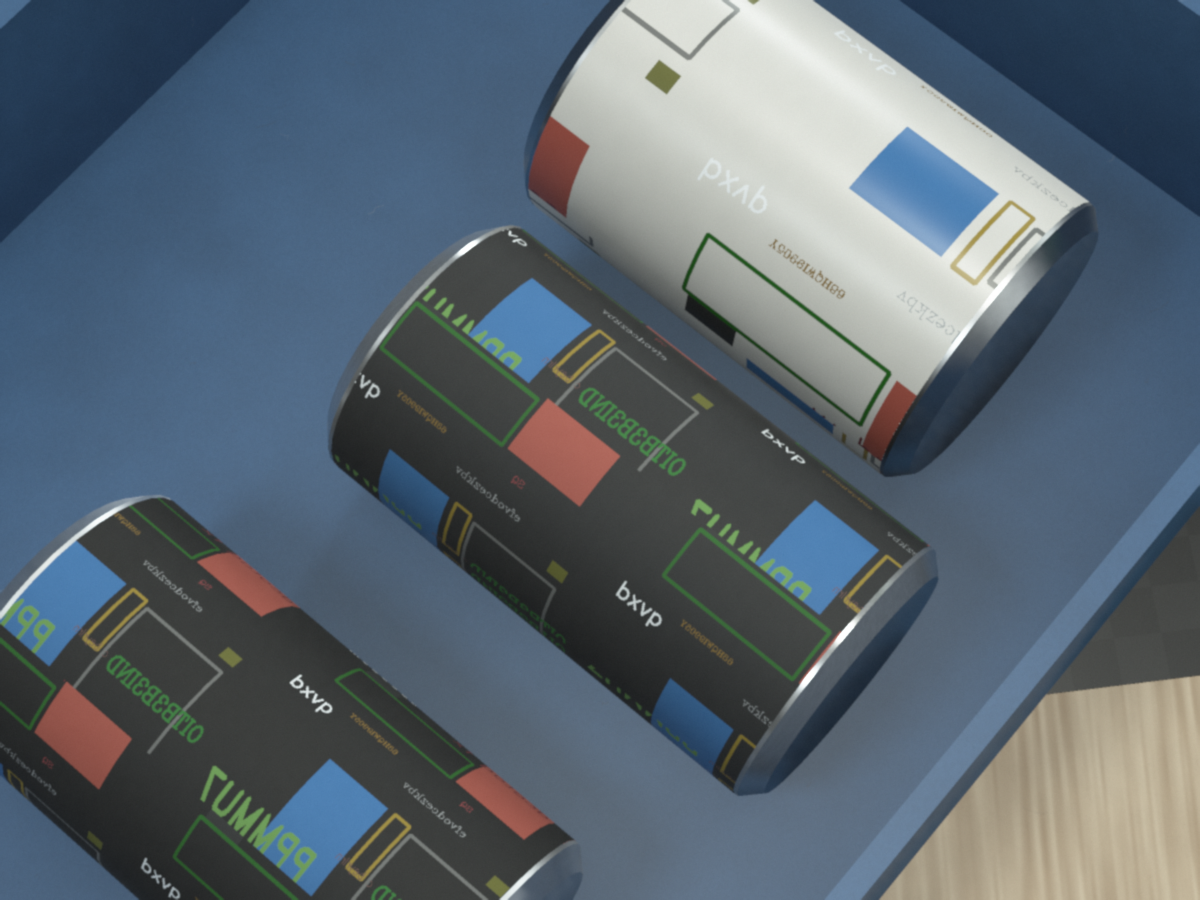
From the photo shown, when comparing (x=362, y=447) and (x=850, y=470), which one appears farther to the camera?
(x=850, y=470)

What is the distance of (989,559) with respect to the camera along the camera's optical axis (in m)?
0.583

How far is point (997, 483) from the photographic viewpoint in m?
0.589

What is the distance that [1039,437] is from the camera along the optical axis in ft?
1.947

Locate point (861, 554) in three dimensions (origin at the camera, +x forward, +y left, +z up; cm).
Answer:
(51.7, -5.3, -2.1)

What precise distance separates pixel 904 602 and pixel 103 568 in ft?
0.526

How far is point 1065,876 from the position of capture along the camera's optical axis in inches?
22.08

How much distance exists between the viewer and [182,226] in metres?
0.611

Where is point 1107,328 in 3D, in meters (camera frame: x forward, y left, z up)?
(0.603, -0.119, 0.028)

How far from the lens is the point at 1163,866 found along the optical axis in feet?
1.843

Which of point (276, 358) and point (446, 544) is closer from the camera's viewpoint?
point (446, 544)

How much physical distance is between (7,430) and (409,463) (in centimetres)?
11.3

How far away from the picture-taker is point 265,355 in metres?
0.599

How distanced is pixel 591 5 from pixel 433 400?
14.7 cm

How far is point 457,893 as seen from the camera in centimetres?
49.0

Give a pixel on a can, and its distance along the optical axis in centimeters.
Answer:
(809, 212), 53.5 centimeters

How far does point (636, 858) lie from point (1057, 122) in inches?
8.14

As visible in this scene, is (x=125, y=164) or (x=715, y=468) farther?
(x=125, y=164)
